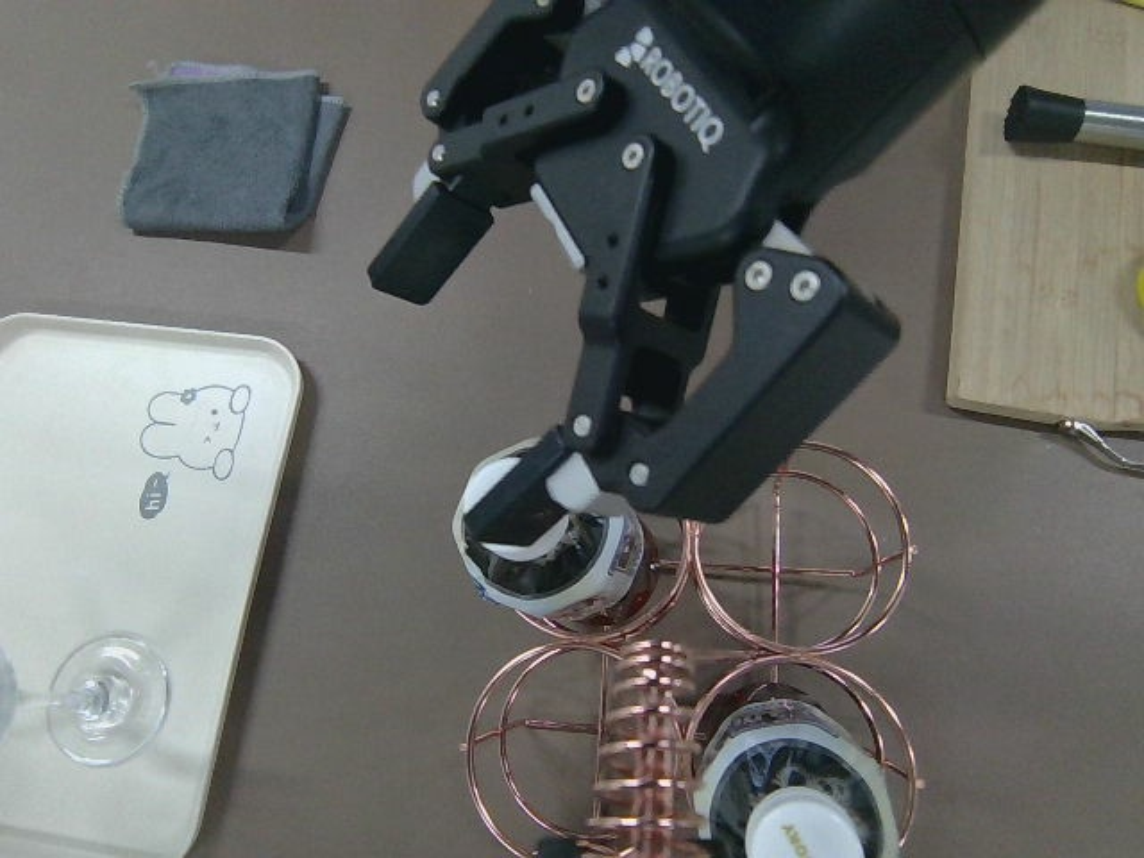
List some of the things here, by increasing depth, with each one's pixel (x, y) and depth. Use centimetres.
- copper wire rack: [762, 678]; 43.8 cm
- clear wine glass: [109, 698]; 46.0 cm
- wooden cutting board: [1048, 320]; 47.9 cm
- black silver muddler: [1035, 115]; 48.5 cm
- white tray: [142, 465]; 50.3 cm
- gray cloth: [222, 149]; 55.4 cm

